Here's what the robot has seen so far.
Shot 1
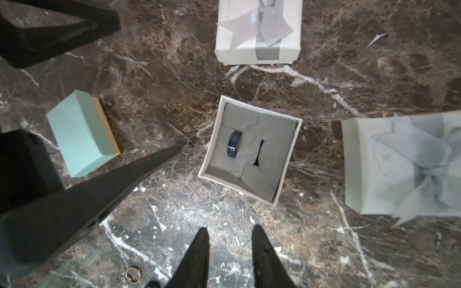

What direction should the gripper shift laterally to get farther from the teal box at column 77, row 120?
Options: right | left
right
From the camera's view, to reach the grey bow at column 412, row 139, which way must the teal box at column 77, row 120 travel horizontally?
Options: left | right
right
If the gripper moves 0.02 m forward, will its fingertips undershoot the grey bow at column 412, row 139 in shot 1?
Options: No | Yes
Yes
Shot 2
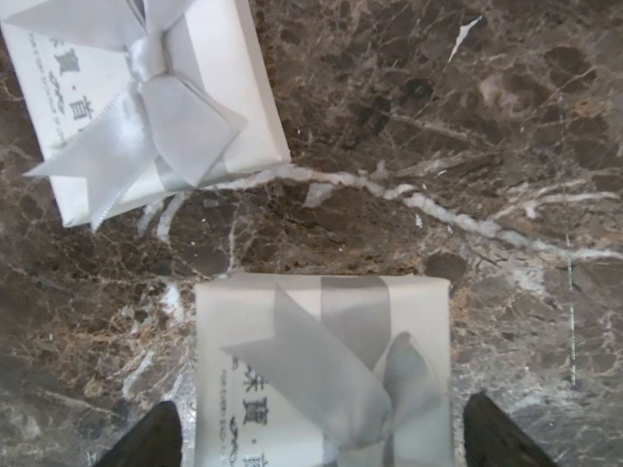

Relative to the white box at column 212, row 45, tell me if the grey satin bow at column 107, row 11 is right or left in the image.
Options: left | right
left
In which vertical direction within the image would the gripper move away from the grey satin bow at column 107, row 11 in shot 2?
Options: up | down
down
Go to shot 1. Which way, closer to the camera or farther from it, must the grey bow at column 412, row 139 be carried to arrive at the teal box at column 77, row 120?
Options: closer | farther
farther
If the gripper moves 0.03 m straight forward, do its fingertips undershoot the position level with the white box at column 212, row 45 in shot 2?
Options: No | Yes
Yes
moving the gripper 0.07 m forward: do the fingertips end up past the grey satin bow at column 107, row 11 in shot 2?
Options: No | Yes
Yes
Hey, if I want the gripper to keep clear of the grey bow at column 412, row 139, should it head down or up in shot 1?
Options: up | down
down
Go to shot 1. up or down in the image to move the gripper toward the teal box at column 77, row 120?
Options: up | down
up
